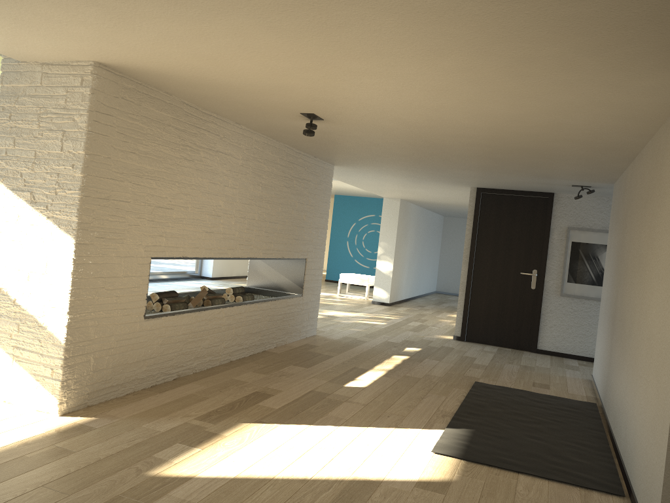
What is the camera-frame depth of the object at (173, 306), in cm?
457.2
